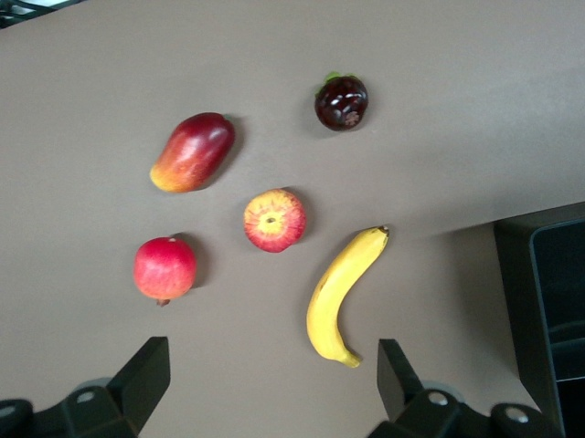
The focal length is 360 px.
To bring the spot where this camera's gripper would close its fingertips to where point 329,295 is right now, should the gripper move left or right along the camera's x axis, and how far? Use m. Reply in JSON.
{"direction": "right", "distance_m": 0.052}

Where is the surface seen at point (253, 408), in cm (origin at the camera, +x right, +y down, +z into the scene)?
(-6.1, 27.0, 51.1)

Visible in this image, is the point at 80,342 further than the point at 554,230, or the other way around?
the point at 80,342

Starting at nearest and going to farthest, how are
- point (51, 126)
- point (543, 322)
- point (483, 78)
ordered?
point (543, 322) < point (483, 78) < point (51, 126)

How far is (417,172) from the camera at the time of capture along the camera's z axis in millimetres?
433

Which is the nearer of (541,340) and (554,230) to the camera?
(541,340)

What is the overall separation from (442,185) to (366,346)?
233 mm

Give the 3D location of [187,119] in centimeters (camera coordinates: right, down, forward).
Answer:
(-12.6, -12.1, 41.4)

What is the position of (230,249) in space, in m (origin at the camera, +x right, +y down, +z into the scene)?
(-0.087, 0.036, 0.477)

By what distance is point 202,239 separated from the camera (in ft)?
1.575

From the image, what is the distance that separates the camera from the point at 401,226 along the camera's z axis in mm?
446

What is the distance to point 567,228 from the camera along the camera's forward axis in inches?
16.64

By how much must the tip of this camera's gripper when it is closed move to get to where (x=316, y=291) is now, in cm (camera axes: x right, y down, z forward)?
(3.7, 2.3, 27.6)

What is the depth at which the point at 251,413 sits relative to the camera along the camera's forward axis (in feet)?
1.684

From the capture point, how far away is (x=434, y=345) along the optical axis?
46.5 cm

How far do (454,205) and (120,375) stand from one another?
0.413 m

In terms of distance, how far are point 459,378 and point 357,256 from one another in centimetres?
22.5

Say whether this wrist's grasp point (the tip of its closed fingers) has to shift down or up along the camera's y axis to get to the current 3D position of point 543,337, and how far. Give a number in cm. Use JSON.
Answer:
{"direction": "down", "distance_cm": 5.3}

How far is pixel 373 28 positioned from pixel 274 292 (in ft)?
1.149

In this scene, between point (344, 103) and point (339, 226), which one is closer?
point (344, 103)

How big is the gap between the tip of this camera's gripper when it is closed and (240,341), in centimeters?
35.5

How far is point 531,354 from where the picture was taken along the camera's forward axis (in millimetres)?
394

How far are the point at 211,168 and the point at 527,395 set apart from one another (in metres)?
0.503

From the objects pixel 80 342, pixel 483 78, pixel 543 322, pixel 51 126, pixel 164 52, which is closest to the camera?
pixel 543 322

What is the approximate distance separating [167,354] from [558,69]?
0.487 m

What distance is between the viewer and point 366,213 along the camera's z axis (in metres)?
0.448

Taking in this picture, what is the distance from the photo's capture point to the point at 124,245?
49.5 cm
